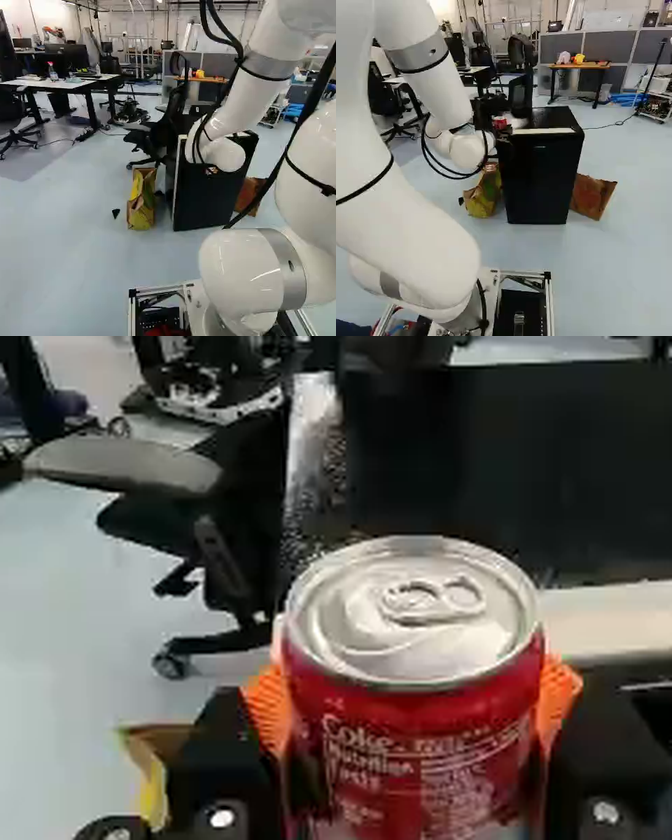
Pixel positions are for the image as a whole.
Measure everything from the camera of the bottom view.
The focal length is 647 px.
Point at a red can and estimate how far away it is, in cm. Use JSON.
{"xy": [416, 808], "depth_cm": 14.0}
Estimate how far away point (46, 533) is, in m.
1.792
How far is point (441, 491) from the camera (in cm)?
44.9
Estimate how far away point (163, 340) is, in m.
2.669
